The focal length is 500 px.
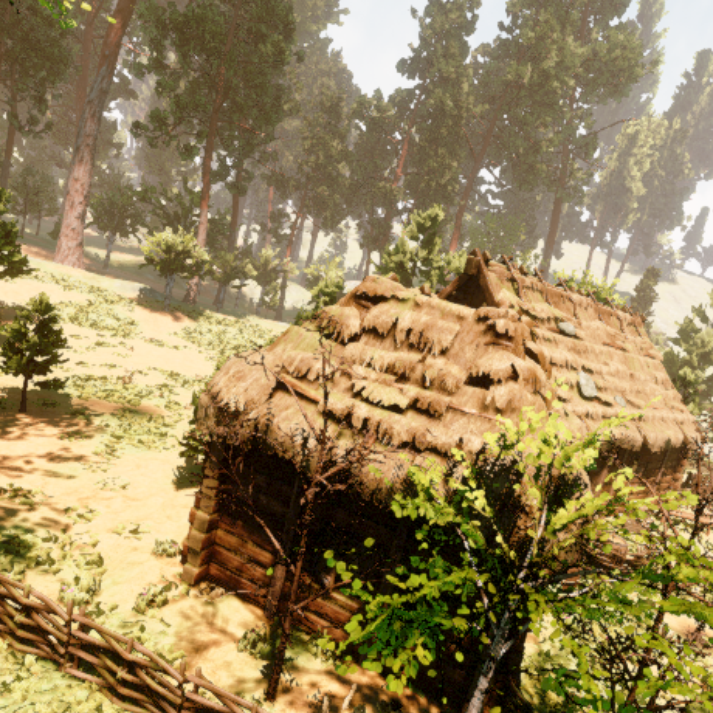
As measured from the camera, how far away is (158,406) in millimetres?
19176

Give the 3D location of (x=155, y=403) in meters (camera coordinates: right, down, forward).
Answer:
(-7.64, 1.88, 19.54)

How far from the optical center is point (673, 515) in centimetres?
1871

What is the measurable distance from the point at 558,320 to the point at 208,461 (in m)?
13.1

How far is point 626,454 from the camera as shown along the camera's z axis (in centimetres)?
1726

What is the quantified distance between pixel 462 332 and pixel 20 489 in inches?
424

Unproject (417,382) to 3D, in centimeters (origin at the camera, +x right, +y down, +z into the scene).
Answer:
(108, 46, 848)

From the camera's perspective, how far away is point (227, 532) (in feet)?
31.7

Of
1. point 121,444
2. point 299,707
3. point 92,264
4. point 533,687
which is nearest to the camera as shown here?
point 299,707

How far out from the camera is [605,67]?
5617 cm

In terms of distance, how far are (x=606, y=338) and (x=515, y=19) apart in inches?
1891

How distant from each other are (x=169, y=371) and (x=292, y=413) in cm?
1750

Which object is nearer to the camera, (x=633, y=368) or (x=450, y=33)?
(x=633, y=368)

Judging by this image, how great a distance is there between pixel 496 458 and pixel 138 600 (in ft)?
22.9

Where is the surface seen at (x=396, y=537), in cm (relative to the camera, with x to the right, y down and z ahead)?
(68, 303, 810)

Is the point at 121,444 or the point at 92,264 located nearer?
the point at 121,444

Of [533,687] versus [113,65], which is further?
[113,65]

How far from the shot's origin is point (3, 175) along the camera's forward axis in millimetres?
44044

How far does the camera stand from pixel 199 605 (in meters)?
9.22

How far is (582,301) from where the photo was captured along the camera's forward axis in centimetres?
1932

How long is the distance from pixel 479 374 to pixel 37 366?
44.5 feet

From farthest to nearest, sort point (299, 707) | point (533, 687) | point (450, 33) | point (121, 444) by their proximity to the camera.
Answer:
point (450, 33) > point (121, 444) > point (533, 687) > point (299, 707)

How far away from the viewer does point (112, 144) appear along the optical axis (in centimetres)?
6028
